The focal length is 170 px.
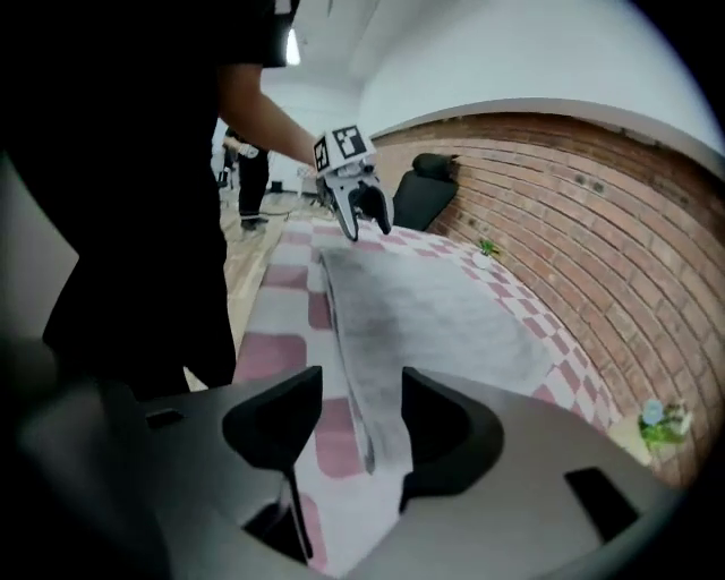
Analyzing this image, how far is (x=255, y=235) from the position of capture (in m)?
1.830

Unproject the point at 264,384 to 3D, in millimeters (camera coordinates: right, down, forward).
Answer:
(-43, 43, 62)

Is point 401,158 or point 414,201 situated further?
point 401,158

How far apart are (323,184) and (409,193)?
95.8 cm

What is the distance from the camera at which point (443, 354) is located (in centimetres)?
19.2

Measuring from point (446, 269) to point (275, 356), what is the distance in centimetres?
40.5

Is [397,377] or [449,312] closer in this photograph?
[397,377]

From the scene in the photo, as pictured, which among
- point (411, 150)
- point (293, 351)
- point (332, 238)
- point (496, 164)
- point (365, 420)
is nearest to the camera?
point (365, 420)

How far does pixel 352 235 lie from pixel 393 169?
179.6cm

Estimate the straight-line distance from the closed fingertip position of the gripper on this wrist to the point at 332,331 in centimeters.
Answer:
8.2

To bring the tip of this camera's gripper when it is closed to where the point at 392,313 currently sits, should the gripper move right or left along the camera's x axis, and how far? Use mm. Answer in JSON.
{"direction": "right", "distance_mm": 47}

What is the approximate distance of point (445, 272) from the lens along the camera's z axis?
1.262 feet

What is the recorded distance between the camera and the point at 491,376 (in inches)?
6.91

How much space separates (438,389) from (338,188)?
0.968ft

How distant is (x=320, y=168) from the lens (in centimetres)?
24.9

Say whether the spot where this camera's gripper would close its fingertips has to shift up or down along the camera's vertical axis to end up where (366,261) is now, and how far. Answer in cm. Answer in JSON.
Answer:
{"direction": "up", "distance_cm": 10.1}

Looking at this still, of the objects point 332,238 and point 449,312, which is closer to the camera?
point 449,312

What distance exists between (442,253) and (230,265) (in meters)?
1.648

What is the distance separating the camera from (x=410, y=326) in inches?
8.57

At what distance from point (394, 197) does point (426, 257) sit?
3.016 ft

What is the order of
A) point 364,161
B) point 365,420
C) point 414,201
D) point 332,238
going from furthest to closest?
point 414,201
point 332,238
point 364,161
point 365,420

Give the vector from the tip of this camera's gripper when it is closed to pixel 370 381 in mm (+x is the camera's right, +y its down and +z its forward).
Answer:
(14, 37, 41)

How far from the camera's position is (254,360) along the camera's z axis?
0.133 m

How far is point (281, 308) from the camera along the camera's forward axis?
0.189 metres

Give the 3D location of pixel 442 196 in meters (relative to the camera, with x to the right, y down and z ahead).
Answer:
(0.424, -0.481, 0.812)

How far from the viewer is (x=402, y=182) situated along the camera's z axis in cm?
111.0

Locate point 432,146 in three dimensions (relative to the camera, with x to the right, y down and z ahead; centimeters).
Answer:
(50.9, -103.6, 101.2)
